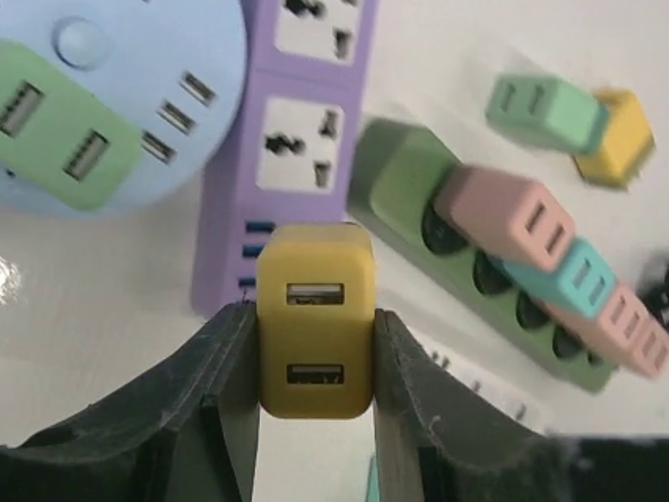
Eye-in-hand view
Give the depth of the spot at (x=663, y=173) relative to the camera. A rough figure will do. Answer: 422 mm.
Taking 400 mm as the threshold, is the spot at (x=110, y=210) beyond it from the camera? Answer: No.
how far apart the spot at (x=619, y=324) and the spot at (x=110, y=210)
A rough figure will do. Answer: 238 mm.
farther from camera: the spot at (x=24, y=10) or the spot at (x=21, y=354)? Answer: The spot at (x=21, y=354).
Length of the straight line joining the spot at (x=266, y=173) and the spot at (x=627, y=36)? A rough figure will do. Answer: 260 mm.
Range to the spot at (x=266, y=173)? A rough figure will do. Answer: 226 mm.
